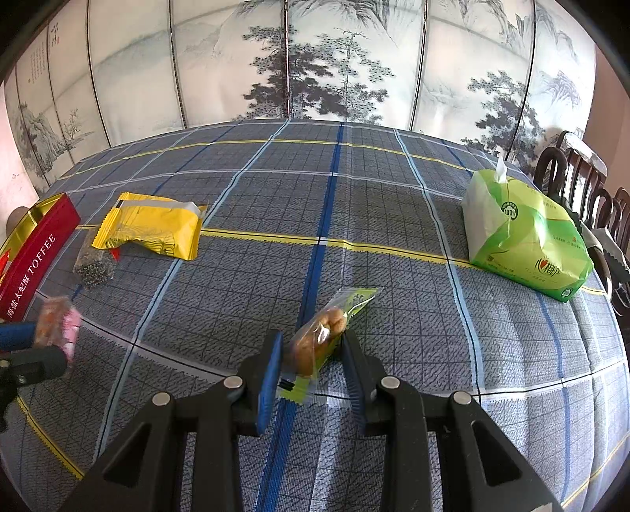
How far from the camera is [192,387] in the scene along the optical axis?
0.11m

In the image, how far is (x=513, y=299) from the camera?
143 mm

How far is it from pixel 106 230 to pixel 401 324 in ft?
0.77

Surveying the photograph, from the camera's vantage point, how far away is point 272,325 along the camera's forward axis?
135 mm

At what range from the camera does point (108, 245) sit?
0.15m

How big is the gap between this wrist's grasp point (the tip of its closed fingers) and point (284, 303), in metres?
0.03

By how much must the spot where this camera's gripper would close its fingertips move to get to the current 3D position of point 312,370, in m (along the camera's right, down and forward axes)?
(0.000, 0.011, -0.018)

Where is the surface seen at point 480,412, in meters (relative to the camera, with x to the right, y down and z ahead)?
(0.056, 0.046, 0.055)

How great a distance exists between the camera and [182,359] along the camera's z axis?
11.9 centimetres

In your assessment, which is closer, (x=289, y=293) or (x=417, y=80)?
(x=289, y=293)

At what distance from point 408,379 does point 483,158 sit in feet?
1.57

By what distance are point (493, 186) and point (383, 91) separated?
82.4cm

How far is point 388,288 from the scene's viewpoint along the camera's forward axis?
0.15 metres

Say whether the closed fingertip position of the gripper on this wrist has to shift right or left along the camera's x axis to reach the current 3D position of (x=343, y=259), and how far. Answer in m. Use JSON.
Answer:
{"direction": "right", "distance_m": 0.022}

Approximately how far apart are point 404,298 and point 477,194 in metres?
0.12

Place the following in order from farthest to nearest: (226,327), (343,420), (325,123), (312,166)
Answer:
(325,123)
(312,166)
(226,327)
(343,420)

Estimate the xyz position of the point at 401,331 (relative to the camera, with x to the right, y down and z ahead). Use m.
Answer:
(0.053, 0.035, 0.131)

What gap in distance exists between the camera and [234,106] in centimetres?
76.9

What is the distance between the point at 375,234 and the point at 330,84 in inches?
32.10

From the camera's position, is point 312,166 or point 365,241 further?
point 312,166

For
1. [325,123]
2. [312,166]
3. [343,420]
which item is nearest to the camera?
[343,420]

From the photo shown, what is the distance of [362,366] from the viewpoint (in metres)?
0.09

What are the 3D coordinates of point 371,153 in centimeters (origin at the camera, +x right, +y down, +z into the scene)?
(8.4, -16.3, 29.8)

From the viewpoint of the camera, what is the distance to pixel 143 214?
169 millimetres

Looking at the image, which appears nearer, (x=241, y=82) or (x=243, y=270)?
(x=243, y=270)

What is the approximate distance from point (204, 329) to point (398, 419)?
0.380ft

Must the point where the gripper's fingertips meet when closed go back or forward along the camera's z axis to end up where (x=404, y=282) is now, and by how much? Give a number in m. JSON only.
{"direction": "forward", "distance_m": 0.026}
